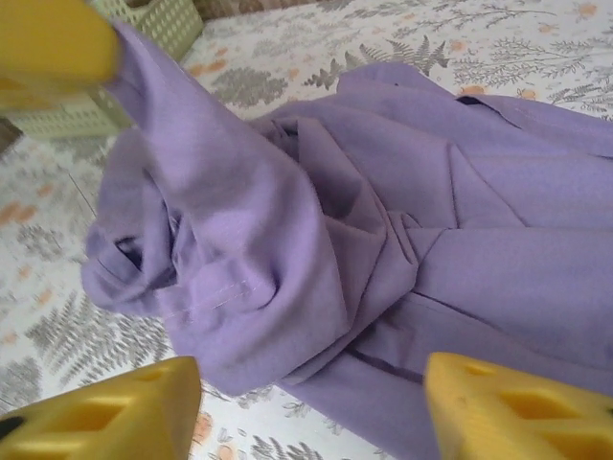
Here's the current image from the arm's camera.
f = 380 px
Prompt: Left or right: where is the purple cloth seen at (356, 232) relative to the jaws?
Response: Right.

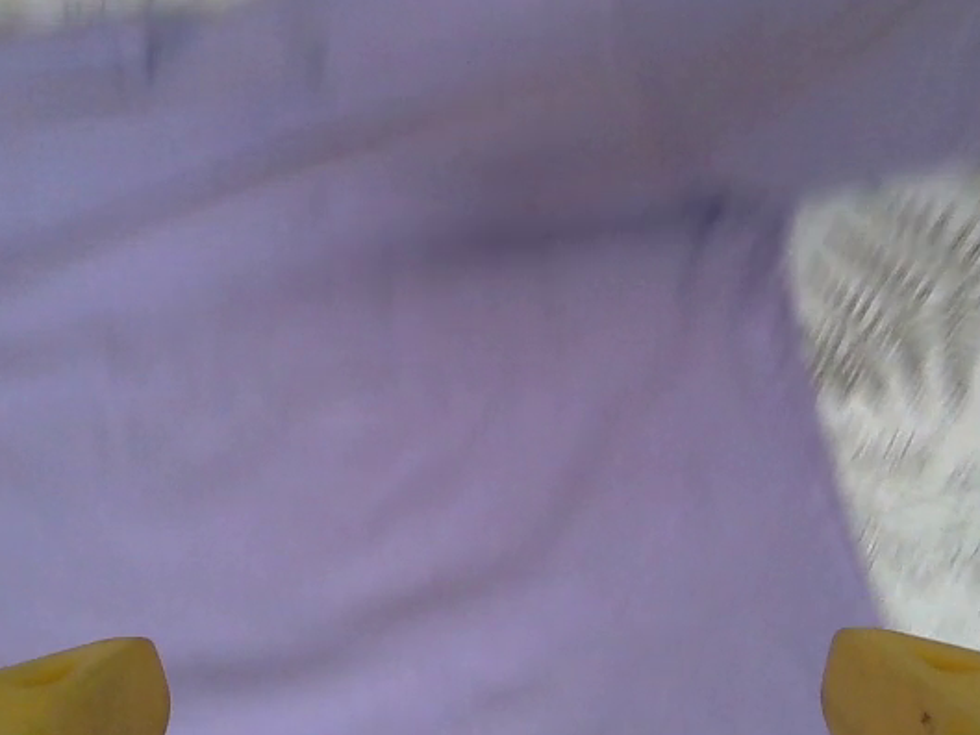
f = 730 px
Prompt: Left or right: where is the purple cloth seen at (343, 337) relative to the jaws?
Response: Left.

